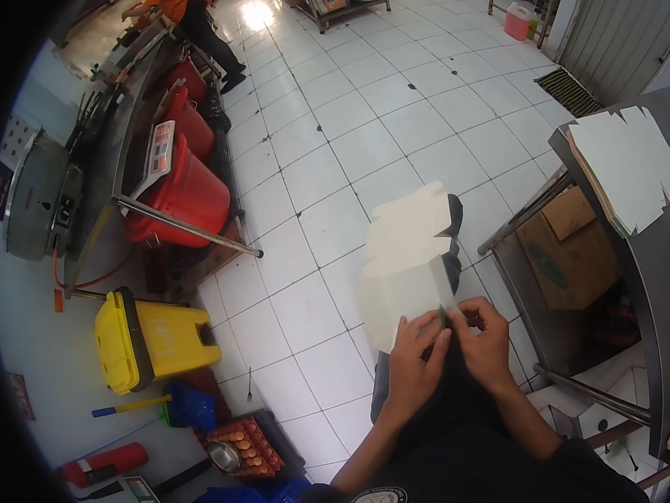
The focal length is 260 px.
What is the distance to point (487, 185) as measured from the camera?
39.38 inches

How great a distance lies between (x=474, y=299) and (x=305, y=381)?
40.03 inches

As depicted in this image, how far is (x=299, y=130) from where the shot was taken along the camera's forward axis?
1.40 meters

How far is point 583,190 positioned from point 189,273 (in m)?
1.54

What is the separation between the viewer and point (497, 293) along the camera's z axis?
0.88 meters

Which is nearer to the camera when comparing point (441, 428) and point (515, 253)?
point (441, 428)

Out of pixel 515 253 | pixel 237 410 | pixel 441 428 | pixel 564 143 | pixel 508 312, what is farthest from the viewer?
pixel 237 410

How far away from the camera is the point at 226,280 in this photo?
1325 mm

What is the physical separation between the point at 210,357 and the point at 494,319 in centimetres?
137.1

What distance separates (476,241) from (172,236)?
1.45 m

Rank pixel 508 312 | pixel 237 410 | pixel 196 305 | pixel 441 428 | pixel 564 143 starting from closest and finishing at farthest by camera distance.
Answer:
pixel 564 143 → pixel 441 428 → pixel 508 312 → pixel 237 410 → pixel 196 305

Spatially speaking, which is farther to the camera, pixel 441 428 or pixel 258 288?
pixel 258 288

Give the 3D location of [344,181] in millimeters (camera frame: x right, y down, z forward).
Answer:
(40, -338, 1219)

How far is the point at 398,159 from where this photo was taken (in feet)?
3.83

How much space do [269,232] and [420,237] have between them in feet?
3.36

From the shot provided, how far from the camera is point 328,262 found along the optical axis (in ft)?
3.81

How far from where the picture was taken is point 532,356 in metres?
0.78

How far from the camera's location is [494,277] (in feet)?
2.95

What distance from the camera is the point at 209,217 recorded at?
1113mm

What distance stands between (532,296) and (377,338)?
71.7cm

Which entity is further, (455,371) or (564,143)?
(455,371)

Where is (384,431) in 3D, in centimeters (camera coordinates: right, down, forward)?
(5.9, 25.8, 29.8)

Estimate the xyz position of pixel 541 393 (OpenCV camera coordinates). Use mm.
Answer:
(745, 556, 618)
